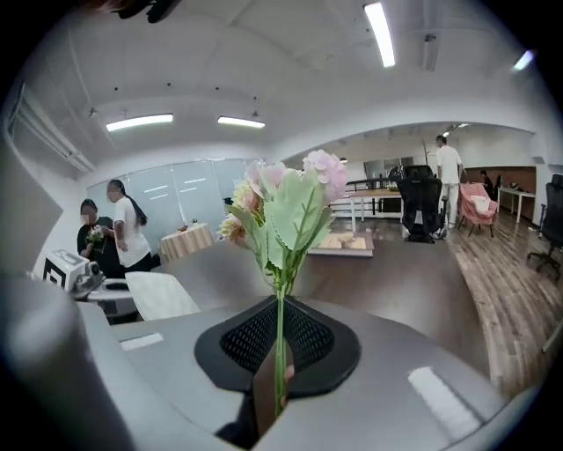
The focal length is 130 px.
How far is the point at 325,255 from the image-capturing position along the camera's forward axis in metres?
0.455

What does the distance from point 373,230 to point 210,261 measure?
2.640 metres

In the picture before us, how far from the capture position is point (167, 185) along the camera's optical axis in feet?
8.128

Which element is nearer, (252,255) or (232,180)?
(252,255)

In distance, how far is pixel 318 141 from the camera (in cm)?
306.3

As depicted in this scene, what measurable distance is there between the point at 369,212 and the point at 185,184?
471.6 cm

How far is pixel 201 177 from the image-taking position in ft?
9.874

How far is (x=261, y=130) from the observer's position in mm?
3989

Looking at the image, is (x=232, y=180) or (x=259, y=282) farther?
(x=232, y=180)

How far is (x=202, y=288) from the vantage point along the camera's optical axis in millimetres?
393

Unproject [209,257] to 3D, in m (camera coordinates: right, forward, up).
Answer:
(-0.389, 0.657, -0.152)

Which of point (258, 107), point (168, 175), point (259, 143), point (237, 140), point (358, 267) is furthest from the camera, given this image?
point (259, 143)

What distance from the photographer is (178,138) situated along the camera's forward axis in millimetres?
2476

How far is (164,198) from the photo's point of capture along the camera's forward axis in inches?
97.18

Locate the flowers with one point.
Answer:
(291, 202)

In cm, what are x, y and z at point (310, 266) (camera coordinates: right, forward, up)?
(9.4, 41.6, -12.0)

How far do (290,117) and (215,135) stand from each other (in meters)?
2.253

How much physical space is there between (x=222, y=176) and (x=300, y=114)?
2853 millimetres
